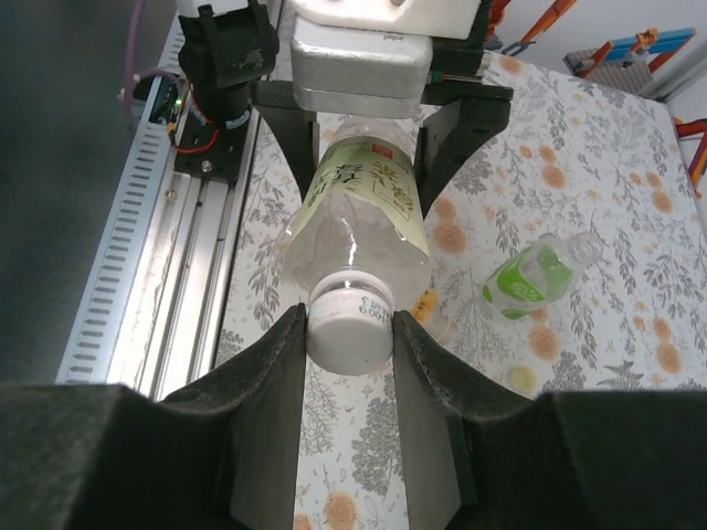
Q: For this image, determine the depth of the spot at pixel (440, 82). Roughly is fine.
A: About 20 cm
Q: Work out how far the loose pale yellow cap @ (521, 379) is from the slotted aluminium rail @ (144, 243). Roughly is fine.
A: About 45 cm
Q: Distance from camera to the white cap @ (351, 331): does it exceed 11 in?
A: No
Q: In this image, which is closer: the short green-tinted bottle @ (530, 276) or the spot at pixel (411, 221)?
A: The spot at pixel (411, 221)
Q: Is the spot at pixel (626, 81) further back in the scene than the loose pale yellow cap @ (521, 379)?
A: Yes
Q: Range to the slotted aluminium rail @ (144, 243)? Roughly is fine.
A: About 45 cm
